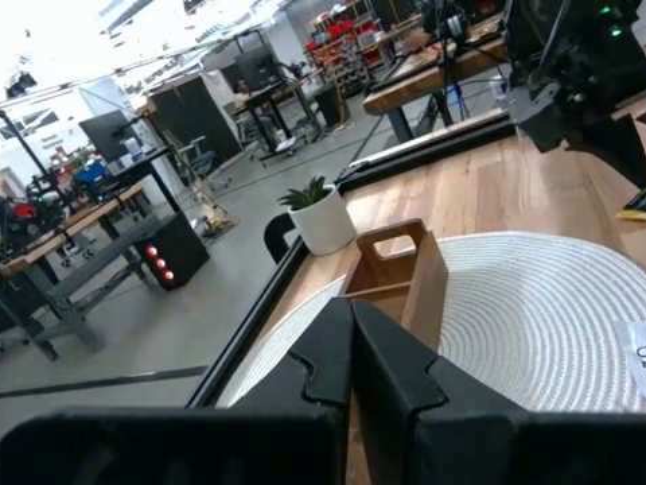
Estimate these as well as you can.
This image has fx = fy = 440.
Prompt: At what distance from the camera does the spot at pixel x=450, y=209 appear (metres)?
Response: Maybe 0.560 metres.

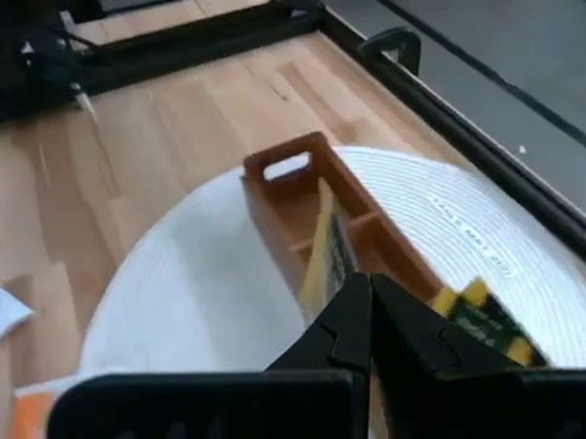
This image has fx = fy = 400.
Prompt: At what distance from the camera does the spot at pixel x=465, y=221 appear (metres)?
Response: Maybe 0.329 metres.

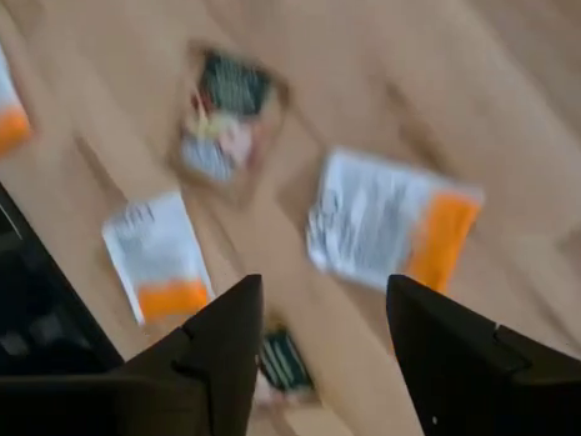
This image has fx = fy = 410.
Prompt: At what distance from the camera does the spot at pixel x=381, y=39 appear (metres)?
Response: Maybe 0.194 metres.

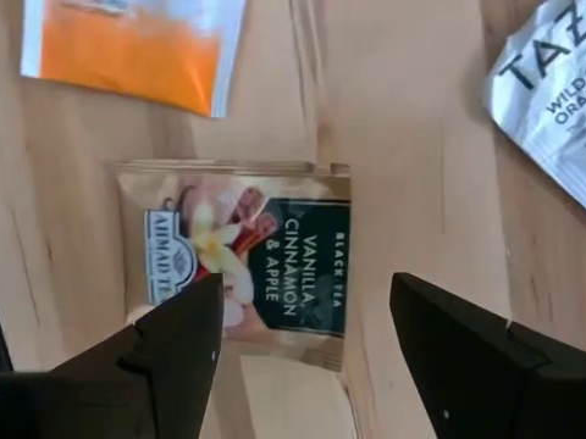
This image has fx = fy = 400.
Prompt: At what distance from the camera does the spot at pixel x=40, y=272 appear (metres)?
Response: Maybe 0.142 metres.

